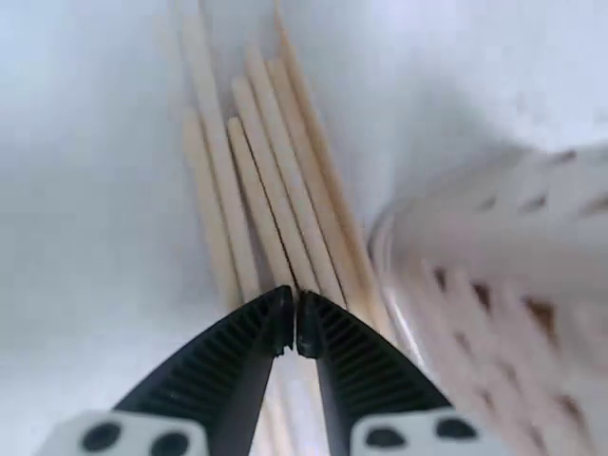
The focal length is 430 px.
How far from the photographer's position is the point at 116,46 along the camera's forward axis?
11.5 cm

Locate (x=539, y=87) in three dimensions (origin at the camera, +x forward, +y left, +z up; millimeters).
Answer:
(142, -75, 46)

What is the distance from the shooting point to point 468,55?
13.5 cm

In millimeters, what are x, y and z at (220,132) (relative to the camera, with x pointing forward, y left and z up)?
(124, 27, 28)

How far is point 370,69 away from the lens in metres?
0.130

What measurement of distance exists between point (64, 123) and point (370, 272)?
0.320ft

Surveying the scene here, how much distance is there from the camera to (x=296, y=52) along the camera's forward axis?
12.5 cm

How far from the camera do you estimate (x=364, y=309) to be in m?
0.140

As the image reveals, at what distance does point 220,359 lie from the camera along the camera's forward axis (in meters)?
0.097

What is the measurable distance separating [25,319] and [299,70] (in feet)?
0.341

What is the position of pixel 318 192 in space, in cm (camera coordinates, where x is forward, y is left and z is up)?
(13.3, -0.2, 1.1)

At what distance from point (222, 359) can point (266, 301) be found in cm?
2.6

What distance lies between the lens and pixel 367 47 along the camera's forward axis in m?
0.128

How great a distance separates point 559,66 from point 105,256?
0.154 m

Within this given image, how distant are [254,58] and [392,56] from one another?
0.137 feet

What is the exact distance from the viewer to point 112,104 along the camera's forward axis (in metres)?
0.117

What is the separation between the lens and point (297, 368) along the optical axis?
0.137 metres

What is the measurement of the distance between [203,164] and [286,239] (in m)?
0.033
